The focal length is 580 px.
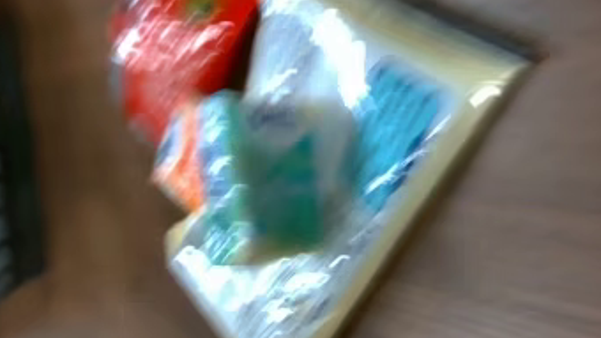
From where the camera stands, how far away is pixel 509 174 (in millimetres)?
227

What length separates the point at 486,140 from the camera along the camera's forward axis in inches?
9.18

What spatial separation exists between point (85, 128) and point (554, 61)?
442 millimetres

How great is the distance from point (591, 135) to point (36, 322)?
72.5cm

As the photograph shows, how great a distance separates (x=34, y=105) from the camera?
0.636 meters

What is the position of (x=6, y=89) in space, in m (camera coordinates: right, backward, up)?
(-0.325, -0.643, 0.088)

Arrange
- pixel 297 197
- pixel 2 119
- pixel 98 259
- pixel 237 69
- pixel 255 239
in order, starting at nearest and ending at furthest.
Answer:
pixel 255 239, pixel 297 197, pixel 237 69, pixel 98 259, pixel 2 119

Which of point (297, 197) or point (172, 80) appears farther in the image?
point (172, 80)

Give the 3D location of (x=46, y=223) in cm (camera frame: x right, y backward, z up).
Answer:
(-28.6, -65.4, -6.2)

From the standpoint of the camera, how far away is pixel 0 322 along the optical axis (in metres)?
0.870

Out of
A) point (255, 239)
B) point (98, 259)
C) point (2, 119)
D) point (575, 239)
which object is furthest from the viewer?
point (2, 119)

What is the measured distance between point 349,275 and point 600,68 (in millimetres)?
137

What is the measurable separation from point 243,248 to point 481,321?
10.8 cm

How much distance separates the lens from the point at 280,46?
0.901ft

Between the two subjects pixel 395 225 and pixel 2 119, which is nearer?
pixel 395 225

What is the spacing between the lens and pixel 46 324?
70.1cm

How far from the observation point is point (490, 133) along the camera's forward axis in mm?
231

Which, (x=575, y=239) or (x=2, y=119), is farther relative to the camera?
(x=2, y=119)

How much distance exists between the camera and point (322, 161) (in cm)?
27.2

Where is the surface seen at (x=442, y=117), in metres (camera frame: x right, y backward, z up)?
(0.057, -0.227, 0.020)

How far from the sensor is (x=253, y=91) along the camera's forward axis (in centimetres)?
29.6

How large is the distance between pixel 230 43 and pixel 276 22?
4.7 centimetres

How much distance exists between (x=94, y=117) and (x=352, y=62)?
347 mm
